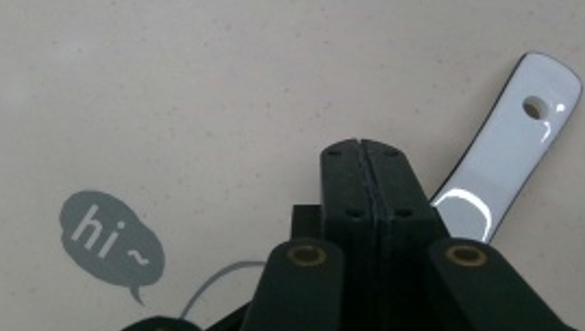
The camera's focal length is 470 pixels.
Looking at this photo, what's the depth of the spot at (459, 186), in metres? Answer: Looking through the camera, the spot at (459, 186) is about 0.115 m away.
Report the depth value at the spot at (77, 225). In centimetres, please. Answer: In this image, the depth of the spot at (77, 225) is roughly 12.4 cm.
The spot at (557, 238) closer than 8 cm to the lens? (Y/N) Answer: N.
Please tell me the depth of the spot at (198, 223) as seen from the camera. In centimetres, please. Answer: Measured from the camera, the spot at (198, 223) is 12.0 cm away.
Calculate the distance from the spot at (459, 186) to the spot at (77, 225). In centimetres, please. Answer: The real-world distance between the spot at (459, 186) and the spot at (77, 225) is approximately 9.7 cm.
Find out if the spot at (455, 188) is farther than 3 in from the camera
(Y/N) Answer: Y.
